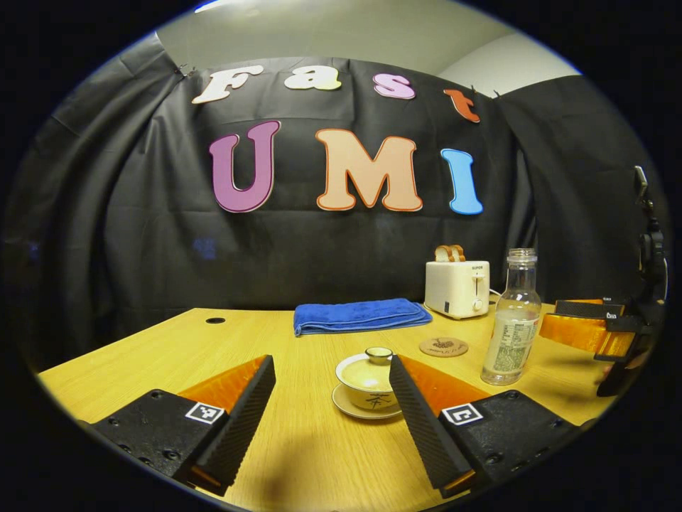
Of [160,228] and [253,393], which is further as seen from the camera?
[160,228]

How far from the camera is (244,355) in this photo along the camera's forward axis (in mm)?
344

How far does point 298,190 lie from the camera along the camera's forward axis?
2.159ft

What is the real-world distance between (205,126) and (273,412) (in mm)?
957

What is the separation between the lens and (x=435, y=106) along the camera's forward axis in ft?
2.339

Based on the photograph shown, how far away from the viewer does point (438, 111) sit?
0.714 meters

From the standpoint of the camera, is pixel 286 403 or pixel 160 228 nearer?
pixel 286 403

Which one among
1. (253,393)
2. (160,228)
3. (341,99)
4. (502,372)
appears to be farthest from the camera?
(341,99)

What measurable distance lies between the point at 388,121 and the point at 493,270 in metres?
0.745

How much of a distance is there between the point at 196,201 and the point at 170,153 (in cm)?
25.0

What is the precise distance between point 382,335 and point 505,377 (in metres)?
0.304

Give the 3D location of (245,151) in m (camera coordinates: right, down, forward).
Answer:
(-0.308, -0.392, 0.624)

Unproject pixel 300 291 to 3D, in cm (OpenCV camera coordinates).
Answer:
(-12.3, 12.5, 68.2)

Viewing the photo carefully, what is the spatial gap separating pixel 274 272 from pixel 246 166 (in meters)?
0.392

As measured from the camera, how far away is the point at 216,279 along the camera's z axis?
0.641 metres

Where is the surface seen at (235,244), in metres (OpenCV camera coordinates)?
(-0.324, -0.040, 0.646)

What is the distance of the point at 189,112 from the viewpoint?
57.3cm

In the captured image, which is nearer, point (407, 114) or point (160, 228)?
point (160, 228)

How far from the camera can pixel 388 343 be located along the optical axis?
410 millimetres

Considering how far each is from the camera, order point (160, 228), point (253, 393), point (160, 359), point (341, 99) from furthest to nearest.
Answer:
point (341, 99) > point (160, 228) > point (160, 359) > point (253, 393)

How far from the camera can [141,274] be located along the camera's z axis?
49.6cm

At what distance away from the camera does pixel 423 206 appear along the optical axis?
0.706m

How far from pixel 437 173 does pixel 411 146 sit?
5.67 inches
